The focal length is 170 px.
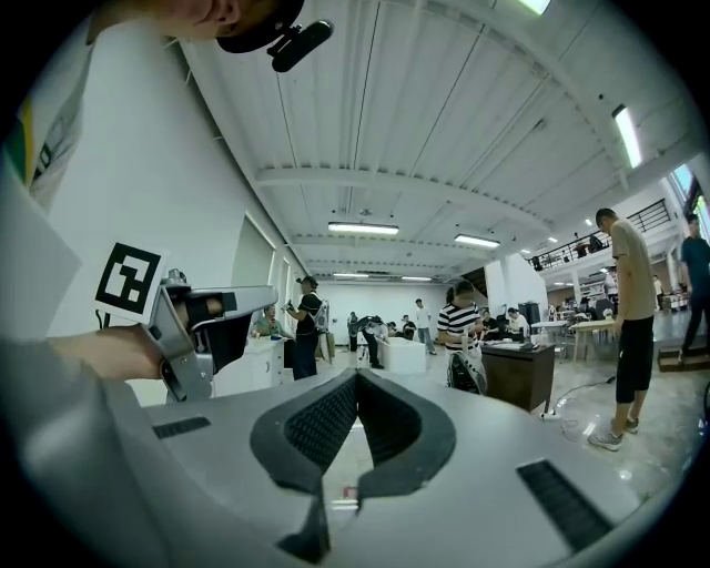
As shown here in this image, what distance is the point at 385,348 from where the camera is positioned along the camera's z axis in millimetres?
3340

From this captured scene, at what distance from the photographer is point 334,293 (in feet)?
16.823

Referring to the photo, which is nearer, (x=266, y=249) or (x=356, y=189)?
(x=356, y=189)

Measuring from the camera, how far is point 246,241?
7.686 feet

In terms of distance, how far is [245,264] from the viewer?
2.375m

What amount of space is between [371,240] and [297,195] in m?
1.957

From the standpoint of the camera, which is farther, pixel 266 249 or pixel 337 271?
pixel 337 271

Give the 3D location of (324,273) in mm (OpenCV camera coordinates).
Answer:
(-1045, -339, 5020)

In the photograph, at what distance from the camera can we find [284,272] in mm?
4224

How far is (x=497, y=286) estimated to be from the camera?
13.929ft

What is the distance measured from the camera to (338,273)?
4.959 metres

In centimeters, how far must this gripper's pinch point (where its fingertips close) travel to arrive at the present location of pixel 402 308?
547.8

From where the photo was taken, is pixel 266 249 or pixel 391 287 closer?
pixel 266 249

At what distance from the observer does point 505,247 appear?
12.108 ft

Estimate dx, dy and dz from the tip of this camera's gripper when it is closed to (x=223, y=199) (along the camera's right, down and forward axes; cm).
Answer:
(-148.6, -99.8, 133.0)

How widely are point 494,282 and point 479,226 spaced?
2.332 m

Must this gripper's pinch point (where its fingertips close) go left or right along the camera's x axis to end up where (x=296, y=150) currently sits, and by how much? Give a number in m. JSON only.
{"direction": "left", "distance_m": 0.704}

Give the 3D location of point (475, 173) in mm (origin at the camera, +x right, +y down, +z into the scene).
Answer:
(1554, -1486, 1734)

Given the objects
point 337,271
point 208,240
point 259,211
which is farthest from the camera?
point 337,271

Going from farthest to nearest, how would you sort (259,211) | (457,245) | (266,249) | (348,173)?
(457,245), (266,249), (259,211), (348,173)

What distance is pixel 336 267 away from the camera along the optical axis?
499.8 cm

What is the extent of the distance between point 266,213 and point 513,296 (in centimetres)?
624.2

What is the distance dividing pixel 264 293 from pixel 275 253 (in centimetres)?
377.5

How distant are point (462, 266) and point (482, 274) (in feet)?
2.506

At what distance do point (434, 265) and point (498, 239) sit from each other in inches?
85.64

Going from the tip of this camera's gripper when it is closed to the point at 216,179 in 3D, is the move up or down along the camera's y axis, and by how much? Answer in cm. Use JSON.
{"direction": "up", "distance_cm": 114.5}

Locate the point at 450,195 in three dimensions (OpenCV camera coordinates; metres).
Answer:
(1.283, -1.242, 2.015)
